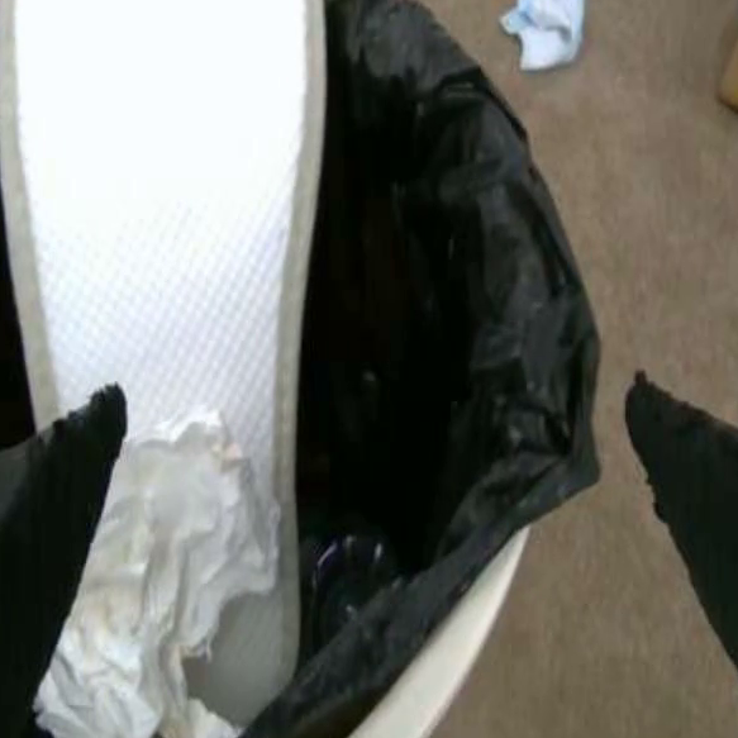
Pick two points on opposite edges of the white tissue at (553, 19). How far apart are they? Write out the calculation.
Real size ≈ 10.4 cm
Edge pixels: (501, 22), (582, 18)
Apparent size = √((582 - 501)² + (22 - 18)²) = 81 px
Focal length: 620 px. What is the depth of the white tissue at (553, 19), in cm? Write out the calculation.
Distance = focal length · real size / apparent size = 620 · 10.4 / 81 = 79.6 cm
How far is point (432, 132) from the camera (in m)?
0.198
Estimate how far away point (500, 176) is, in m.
0.181
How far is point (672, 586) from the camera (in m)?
0.551
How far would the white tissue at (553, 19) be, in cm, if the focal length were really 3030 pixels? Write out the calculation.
Distance = focal length · real size / apparent size = 3030 · 10.4 / 81 = 389.0 cm
